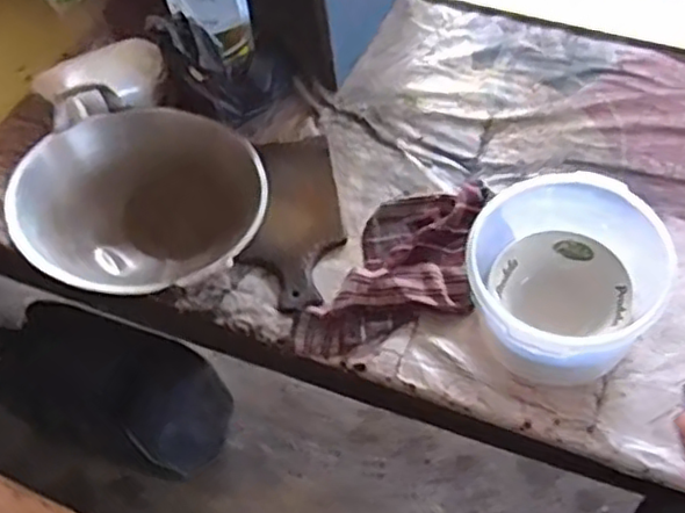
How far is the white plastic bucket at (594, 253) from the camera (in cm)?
84.3
